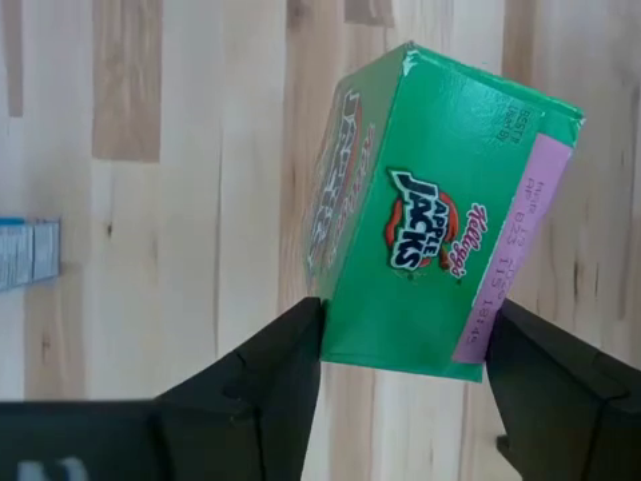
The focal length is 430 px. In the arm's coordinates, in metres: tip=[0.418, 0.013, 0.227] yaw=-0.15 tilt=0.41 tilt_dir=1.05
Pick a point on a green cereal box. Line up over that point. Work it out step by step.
Green cereal box: pixel (434, 227)
Spot straight below the gripper: (398, 317)
Gap right in the image ≈ 0.004 m
Gap up in the image ≈ 0.022 m
Image right, in the arm's axes = (cos(yaw), sin(yaw)) = (cos(-0.15), sin(-0.15)) = (0.989, -0.149)
Image up, in the arm's axes = (-sin(yaw), cos(yaw)) = (0.149, 0.989)
Move = gap right * image right + gap up * image up = 0.004 * (0.989, -0.149) + 0.022 * (0.149, 0.989) = (0.007, 0.021) m
Goal = tip + move = (0.418, 0.013) + (0.007, 0.021) = (0.425, 0.034) m
Distance to move = sqrt(0.007^2 + 0.021^2) = 0.022 m
Already lined up (within 0.02 m)? 0.022 >= 0.02, so no
